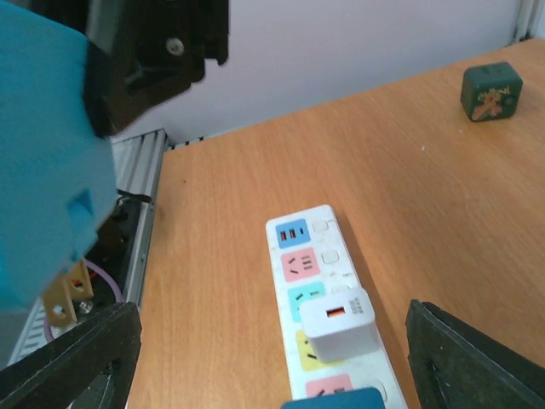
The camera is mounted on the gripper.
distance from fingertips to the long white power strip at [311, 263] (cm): 23.9
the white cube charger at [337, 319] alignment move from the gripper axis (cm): right 4.5, down 10.0
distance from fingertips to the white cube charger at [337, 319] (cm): 14.9
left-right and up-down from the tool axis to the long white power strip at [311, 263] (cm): right 3.8, down 12.6
